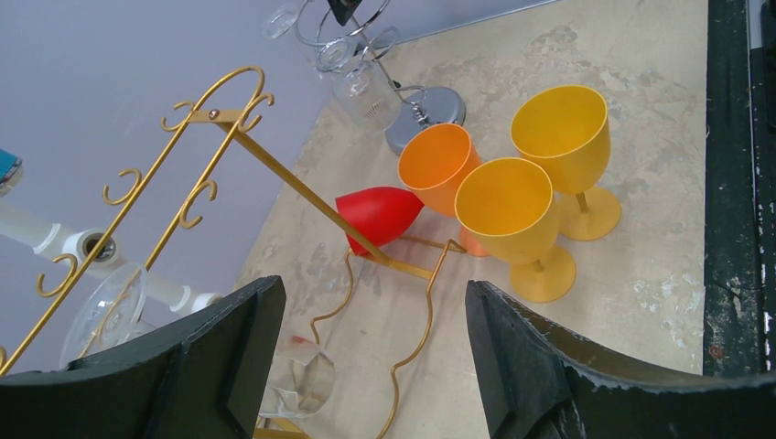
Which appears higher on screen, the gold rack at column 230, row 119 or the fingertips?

The gold rack at column 230, row 119.

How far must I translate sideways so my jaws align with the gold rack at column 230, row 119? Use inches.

4.5 inches left.

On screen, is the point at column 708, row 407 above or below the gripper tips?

Below.

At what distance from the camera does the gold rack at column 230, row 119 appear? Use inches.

11.6 inches.

